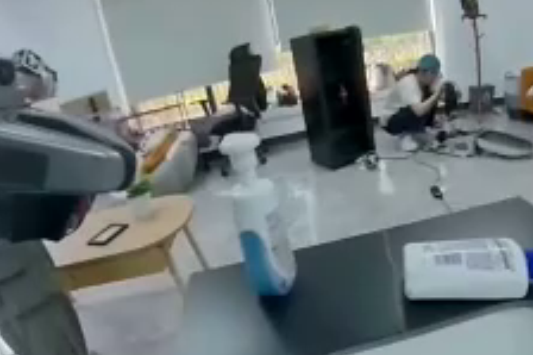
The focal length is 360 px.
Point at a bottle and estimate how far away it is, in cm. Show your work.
Position in the image: (255, 198)
Edges: (239, 134), (277, 294)
Apparent span = sqrt((277 - 239)**2 + (294 - 134)**2) = 164 px
Physical span ~ 16.4 cm
Depth = focal length * physical span / apparent span = 360 * 16.4 / 164 = 36.0 cm
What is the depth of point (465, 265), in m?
0.320
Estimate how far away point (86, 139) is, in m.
0.182
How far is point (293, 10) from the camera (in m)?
3.405
